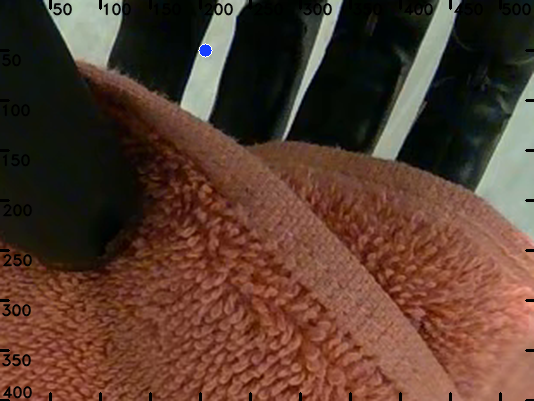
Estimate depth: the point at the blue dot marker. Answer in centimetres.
76.8 cm.

